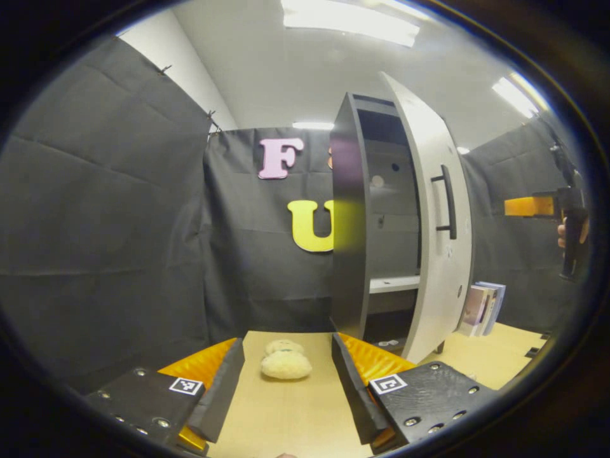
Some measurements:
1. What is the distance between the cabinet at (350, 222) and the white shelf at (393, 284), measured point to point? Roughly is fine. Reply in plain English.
It comes to 24 centimeters.
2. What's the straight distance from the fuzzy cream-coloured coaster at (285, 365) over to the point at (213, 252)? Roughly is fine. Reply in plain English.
About 78 centimeters, straight-line.
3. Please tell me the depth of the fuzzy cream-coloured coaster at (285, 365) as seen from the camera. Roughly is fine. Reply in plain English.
44 centimeters or so.
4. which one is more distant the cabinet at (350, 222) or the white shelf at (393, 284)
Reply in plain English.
It would be the cabinet.
